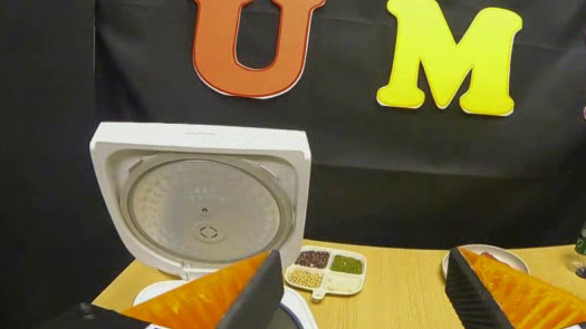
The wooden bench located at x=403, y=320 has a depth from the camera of 527 mm.
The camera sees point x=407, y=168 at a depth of 877 mm.
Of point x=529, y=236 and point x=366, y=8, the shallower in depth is point x=366, y=8.
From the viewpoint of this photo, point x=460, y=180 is 863 mm away.
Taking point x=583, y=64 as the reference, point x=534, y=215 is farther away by 202 mm.
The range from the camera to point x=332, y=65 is 823 mm.
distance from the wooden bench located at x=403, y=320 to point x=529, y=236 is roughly 666 mm
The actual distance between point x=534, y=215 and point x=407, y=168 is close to 454 mm.
